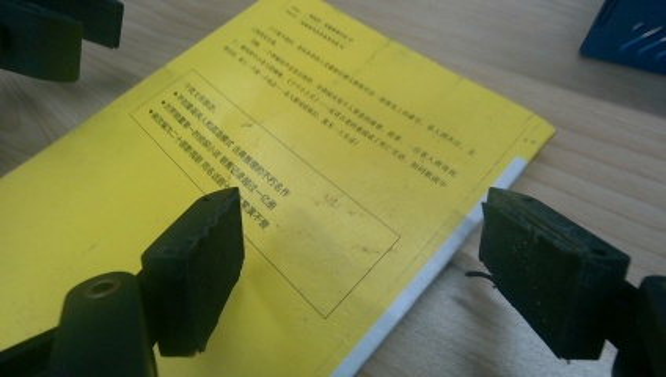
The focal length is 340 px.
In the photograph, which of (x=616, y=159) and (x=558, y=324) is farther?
(x=616, y=159)

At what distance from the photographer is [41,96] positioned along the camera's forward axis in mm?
203

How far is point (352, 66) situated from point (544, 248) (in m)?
0.11

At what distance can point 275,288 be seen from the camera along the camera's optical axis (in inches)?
4.04

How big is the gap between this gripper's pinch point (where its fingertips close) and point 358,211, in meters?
0.001

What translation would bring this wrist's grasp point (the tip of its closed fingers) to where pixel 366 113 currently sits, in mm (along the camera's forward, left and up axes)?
(21, -5, 35)

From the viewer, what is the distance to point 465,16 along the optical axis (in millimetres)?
187

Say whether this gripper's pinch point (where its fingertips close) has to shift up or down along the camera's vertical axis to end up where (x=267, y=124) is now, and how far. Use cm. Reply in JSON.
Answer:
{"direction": "up", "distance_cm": 3.1}

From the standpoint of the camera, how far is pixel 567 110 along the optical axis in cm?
14.2

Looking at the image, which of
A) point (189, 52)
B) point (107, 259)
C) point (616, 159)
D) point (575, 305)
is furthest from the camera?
point (189, 52)

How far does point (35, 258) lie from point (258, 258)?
0.217 feet

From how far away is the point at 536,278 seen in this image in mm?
70

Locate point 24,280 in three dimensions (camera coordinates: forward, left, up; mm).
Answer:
(99, 90, -27)

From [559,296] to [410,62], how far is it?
10.9 cm

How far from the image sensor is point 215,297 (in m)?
0.07

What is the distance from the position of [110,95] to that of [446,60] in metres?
0.19

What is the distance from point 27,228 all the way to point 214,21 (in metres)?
0.17

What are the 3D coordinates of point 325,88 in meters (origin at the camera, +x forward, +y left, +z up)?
(0.141, 0.003, 0.041)

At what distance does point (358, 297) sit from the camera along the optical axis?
0.10 meters

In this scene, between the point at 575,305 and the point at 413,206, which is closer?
the point at 575,305

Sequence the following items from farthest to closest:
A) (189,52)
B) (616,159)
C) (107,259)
(189,52)
(616,159)
(107,259)

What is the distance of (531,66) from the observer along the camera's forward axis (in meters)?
0.16

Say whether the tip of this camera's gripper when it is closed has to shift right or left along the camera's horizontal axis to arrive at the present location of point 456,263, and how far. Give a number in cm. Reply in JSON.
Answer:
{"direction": "right", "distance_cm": 3.3}

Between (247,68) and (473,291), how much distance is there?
127 millimetres

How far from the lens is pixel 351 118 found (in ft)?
0.44

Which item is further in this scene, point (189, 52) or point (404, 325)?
point (189, 52)

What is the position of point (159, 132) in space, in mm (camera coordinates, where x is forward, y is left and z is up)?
(138, 70, 22)
